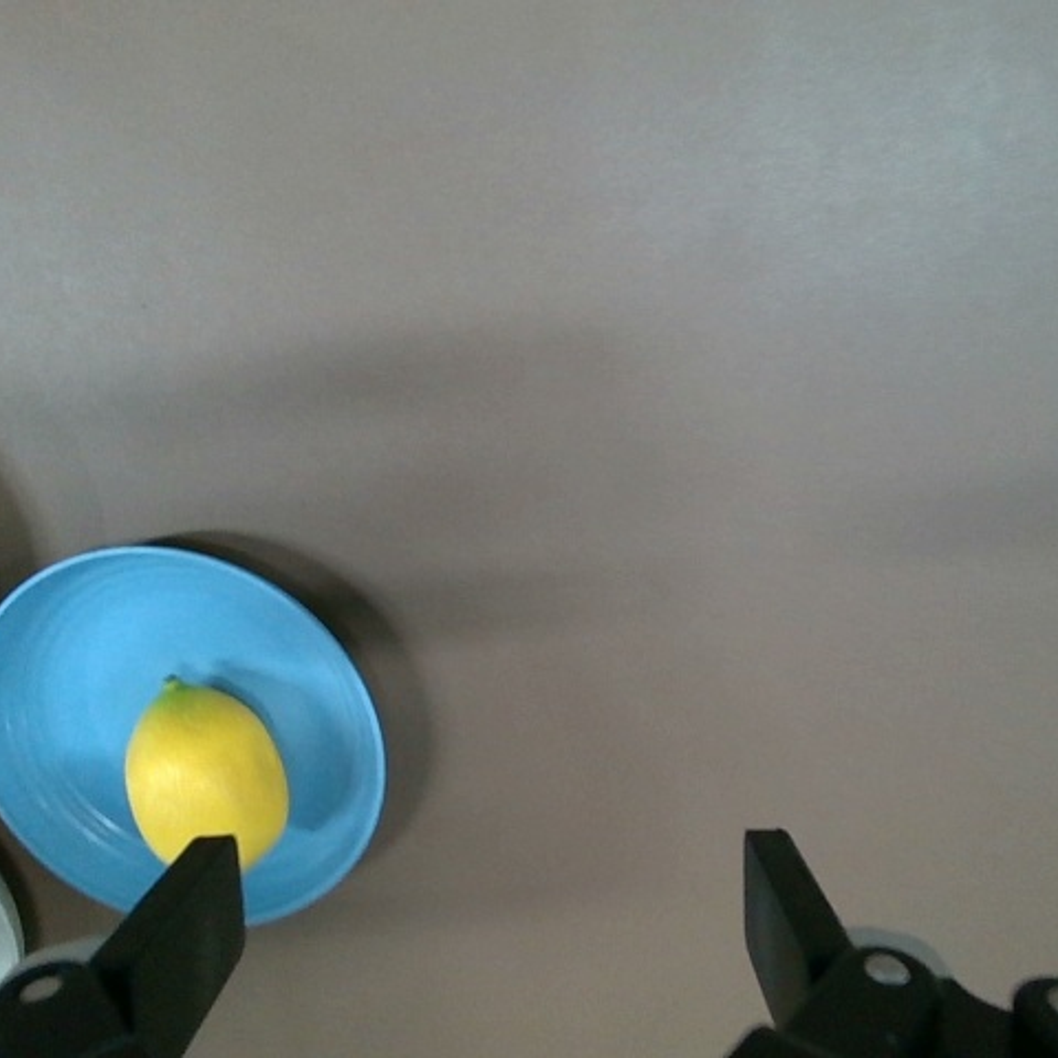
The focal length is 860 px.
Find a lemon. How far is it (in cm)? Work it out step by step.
Pixel: (206, 772)
Edges: (127, 766), (287, 784)
Span in pixels = √((287 - 127)² + (784 - 766)²) = 161 px
Physical span ≈ 6.7 cm
Distance = focal length · physical span / span in pixels = 860 · 6.7 / 161 = 35.8 cm
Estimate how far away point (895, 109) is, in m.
0.32
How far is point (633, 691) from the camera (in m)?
0.40
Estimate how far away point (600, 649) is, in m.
0.39
